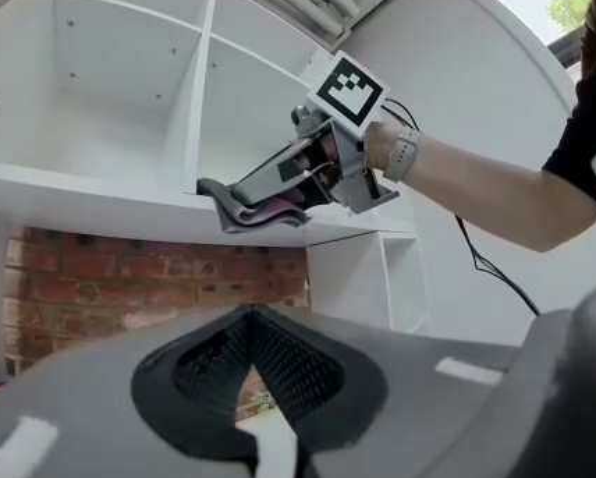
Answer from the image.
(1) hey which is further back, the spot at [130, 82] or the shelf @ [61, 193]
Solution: The spot at [130, 82] is further away.
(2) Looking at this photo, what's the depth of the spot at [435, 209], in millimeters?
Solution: Roughly 927 mm from the viewpoint.
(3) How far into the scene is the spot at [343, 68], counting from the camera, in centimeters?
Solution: Its depth is about 16.3 cm.
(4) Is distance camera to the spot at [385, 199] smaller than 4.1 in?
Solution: nope
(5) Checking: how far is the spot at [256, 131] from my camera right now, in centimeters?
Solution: About 54.0 cm from the camera.
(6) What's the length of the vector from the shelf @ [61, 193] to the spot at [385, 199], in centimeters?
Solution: That's roughly 33.3 cm.
